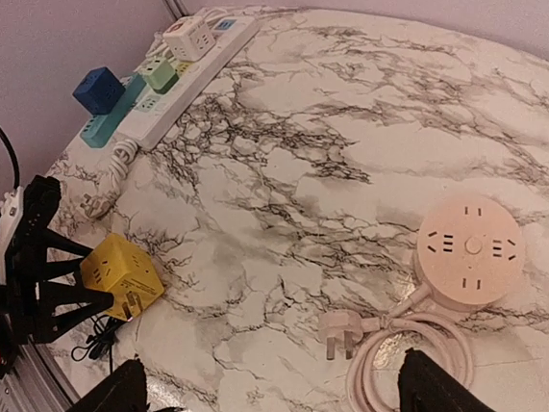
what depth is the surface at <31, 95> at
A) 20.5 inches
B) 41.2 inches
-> A
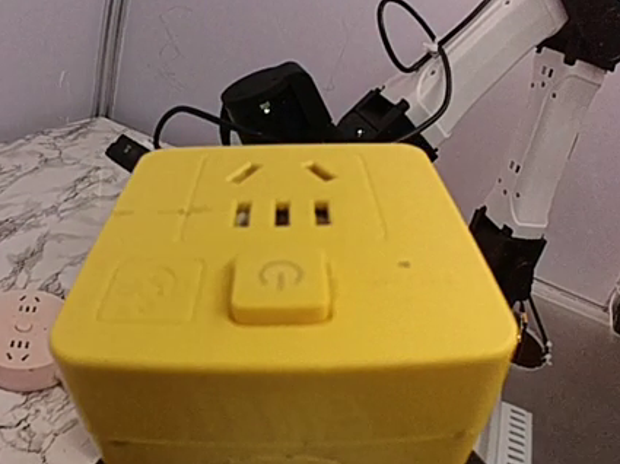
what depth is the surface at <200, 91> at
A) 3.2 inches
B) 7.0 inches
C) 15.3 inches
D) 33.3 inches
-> D
